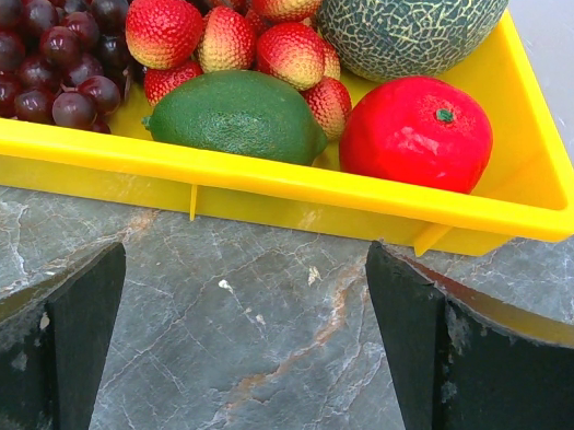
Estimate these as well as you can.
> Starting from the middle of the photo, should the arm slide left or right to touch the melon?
Right
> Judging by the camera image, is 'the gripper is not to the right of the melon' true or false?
True
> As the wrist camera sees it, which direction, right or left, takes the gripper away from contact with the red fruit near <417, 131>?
Left
